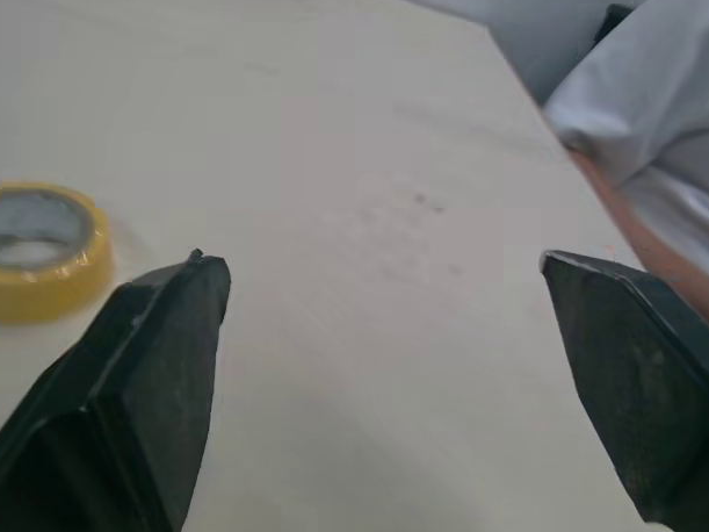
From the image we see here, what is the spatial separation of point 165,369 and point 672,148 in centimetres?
64.1

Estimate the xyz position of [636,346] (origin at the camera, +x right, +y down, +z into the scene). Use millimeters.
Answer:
(42, 12, 67)

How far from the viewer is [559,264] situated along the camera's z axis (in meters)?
0.092

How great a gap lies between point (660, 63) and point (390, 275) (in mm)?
521

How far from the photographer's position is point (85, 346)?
0.060 meters

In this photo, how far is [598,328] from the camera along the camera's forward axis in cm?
7.7

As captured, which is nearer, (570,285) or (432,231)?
(570,285)

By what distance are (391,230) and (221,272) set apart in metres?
0.149

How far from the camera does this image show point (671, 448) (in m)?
0.061

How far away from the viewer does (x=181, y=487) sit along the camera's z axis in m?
0.069

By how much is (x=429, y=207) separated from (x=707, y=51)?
457 mm

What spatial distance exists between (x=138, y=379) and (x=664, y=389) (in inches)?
2.78

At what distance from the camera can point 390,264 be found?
0.700 feet

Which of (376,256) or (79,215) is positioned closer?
(79,215)

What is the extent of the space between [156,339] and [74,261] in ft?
0.320

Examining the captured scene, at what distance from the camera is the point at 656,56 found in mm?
526

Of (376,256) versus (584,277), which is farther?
(376,256)

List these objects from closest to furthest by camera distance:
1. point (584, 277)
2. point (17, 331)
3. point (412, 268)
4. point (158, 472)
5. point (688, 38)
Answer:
point (158, 472)
point (584, 277)
point (17, 331)
point (412, 268)
point (688, 38)

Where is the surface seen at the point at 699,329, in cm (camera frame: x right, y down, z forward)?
(4.7, 0.9, 6.2)

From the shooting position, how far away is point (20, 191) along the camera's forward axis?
0.499ft

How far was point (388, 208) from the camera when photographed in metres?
0.254

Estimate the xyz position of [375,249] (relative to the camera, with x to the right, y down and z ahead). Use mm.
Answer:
(10, -8, 220)

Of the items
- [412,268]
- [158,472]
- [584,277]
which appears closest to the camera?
[158,472]
